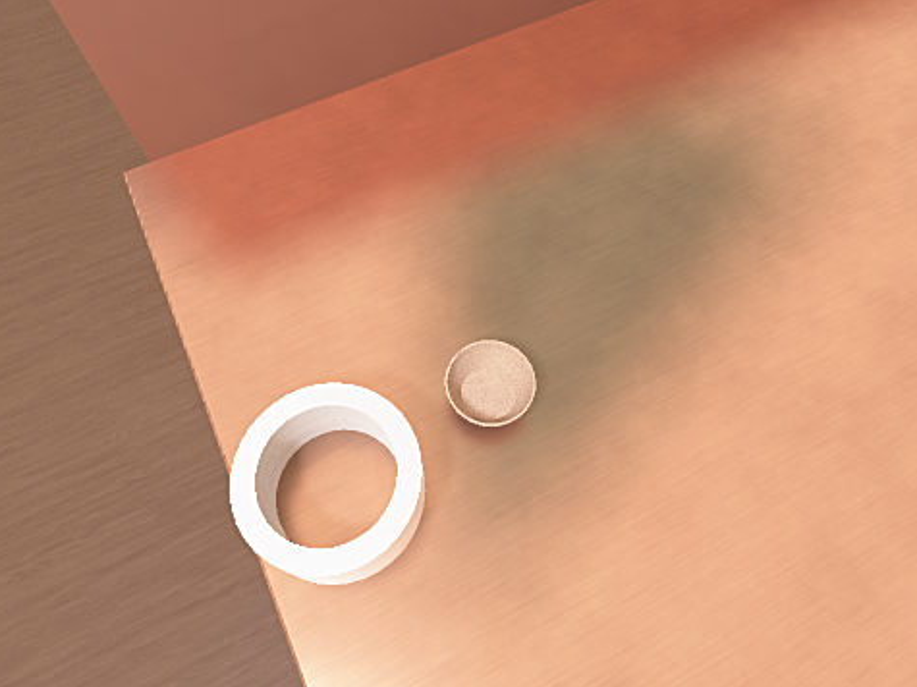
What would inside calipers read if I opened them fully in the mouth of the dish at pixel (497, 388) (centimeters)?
5 centimetres
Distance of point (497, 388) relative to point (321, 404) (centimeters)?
11 centimetres
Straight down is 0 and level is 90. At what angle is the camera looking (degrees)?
24 deg
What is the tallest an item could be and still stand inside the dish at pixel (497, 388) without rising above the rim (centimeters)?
2 centimetres
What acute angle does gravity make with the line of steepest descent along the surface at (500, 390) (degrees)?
90 deg
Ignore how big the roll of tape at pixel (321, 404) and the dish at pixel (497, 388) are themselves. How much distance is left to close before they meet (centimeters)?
3 centimetres
